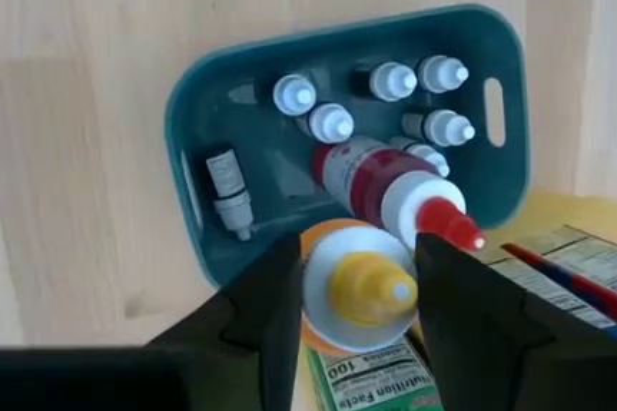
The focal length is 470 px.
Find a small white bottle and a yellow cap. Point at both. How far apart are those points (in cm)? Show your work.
Small white bottle: at (440, 126), depth ≈ 22.3 cm
Yellow cap: at (372, 287), depth ≈ 9.4 cm
Difference in the image plane ≈ 6.6 cm
Depth difference = 22.3 - 9.4 = 12.9 cm
Total distance = sqrt(difference in the image plane^2 + depth difference^2) = sqrt(6.6^2 + 12.9^2) = 14.5 cm
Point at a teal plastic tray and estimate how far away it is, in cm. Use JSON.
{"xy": [221, 112], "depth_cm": 22.6}
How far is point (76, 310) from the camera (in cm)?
22.9
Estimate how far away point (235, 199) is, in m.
0.220
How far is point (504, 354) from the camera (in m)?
0.064
